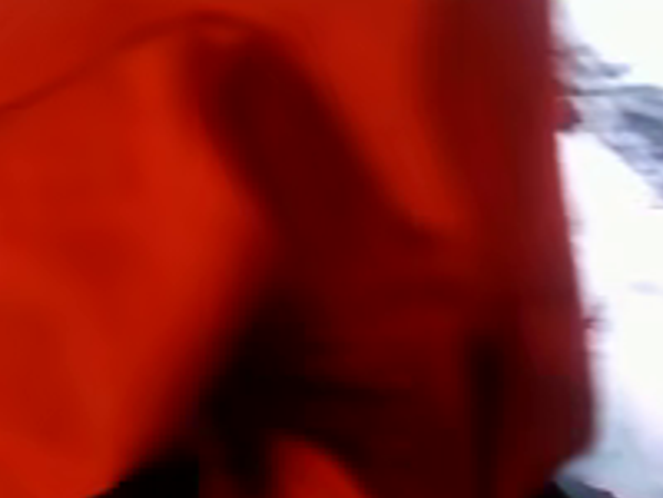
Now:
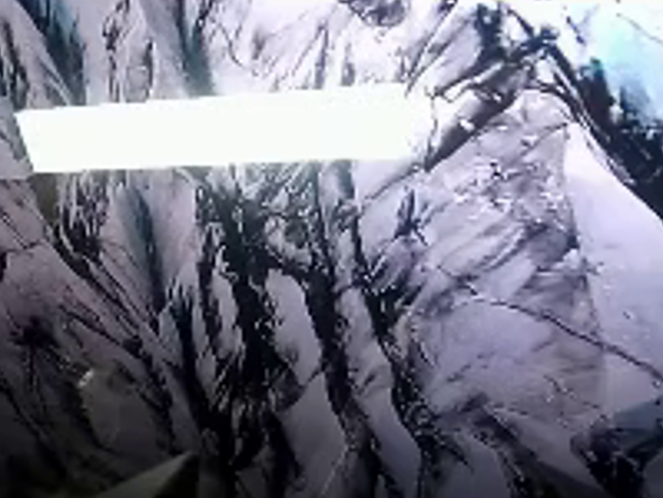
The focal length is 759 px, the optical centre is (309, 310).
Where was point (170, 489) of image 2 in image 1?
on the gripper
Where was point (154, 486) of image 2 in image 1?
on the gripper
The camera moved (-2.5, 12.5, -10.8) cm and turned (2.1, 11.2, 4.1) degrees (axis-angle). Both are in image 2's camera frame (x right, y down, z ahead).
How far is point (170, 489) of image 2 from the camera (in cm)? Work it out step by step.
Same point in image 1: it moves with the camera, so can't triangulate
Depth ≈ 14.0 cm
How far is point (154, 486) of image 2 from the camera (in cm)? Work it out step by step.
Same point in image 1: it moves with the camera, so can't triangulate
Depth ≈ 13.7 cm
